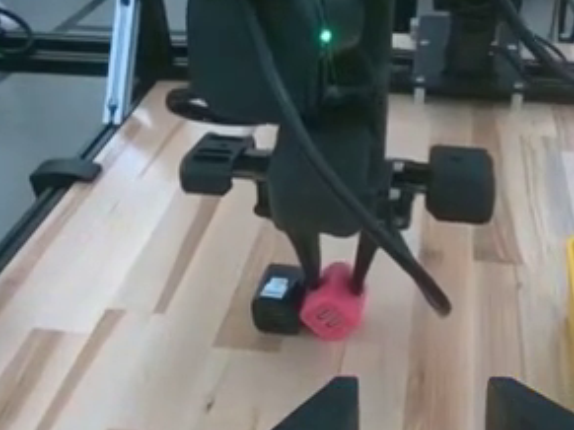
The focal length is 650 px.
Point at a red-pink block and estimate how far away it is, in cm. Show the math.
Location: (332, 308)
Opposite edges: (316, 289), (360, 319)
Size in the image = √((360 − 316)² + (319 − 289)²) = 53 px
Real size ≈ 3.5 cm
Depth = focal length × real size / size in the image = 650 × 3.5 / 53 = 42.9 cm
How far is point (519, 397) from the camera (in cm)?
9.6
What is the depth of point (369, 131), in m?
0.327
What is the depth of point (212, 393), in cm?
40.5
